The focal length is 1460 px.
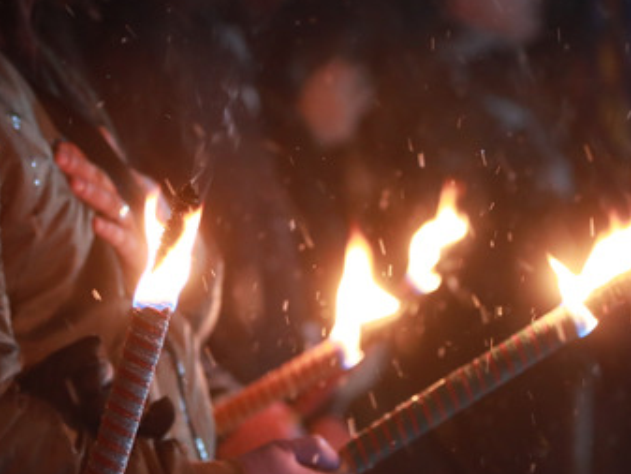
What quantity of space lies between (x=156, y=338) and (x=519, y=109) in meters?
2.58

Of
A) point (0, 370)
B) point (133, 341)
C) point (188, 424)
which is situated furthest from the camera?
point (188, 424)

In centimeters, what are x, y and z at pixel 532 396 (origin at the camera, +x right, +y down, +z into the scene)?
(56, 41, 382)

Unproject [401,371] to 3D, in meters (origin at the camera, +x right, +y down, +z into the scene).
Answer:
(0.23, 0.36, 3.95)

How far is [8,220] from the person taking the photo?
238 centimetres

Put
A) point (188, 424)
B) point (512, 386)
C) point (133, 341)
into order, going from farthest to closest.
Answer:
point (512, 386)
point (188, 424)
point (133, 341)

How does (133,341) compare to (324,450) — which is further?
(324,450)

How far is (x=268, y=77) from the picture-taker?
13.7 ft

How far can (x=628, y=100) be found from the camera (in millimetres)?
5094

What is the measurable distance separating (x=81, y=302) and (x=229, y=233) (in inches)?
44.8

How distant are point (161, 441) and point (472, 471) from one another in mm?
1591

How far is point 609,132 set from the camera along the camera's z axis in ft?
16.1

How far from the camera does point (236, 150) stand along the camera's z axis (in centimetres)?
377

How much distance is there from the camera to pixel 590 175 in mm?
4512

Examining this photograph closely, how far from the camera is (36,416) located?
2.25 m

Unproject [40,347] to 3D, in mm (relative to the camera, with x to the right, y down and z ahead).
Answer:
(-473, 190, 2482)

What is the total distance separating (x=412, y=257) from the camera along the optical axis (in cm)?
287

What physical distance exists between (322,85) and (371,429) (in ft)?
5.97

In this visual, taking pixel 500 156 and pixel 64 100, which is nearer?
pixel 64 100

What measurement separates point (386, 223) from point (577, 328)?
1.73 m

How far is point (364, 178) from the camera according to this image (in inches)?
159

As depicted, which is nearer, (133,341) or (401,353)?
(133,341)

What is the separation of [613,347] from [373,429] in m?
2.47
